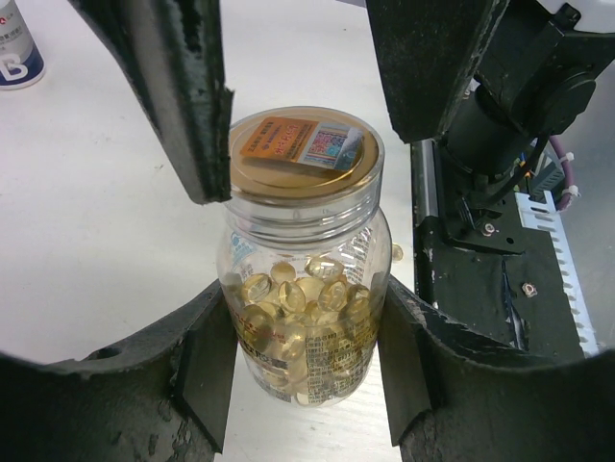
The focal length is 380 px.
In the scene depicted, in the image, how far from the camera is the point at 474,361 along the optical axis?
0.208 ft

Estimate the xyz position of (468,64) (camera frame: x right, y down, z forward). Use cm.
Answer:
(3.1, -3.3, 7.5)

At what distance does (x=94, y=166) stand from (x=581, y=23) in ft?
1.082

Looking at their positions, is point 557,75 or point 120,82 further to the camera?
point 120,82

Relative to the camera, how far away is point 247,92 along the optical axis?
0.354m

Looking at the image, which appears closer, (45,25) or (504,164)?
(504,164)

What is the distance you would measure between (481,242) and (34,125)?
1.197ft

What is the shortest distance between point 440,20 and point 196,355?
8.9cm

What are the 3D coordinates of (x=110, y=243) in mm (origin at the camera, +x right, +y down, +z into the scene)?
(-138, 9, 252)

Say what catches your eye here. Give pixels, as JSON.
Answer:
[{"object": "clear jar", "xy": [305, 279]}]

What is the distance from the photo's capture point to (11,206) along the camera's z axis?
0.830 ft

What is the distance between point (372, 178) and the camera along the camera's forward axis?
0.078 m

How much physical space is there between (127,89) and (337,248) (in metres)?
0.323

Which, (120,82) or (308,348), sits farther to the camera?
(120,82)

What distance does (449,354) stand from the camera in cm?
7.0

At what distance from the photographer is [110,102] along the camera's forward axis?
12.48 inches

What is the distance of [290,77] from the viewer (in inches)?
14.86

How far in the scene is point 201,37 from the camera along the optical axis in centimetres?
4.4
